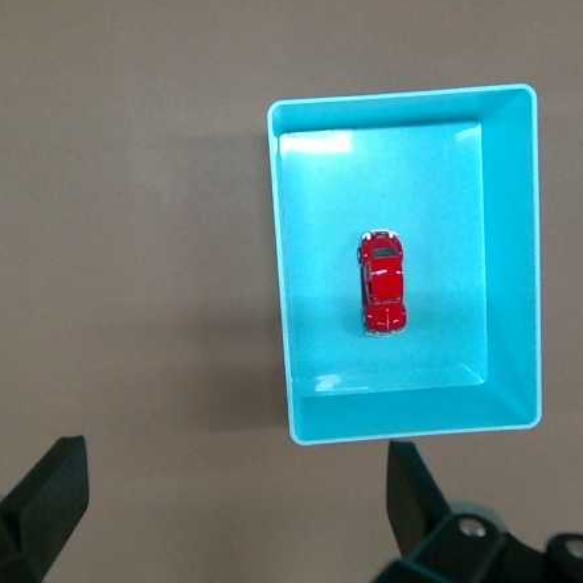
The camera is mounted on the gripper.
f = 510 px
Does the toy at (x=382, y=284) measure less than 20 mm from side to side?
No

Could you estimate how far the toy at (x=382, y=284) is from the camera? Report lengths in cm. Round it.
Approximately 53 cm

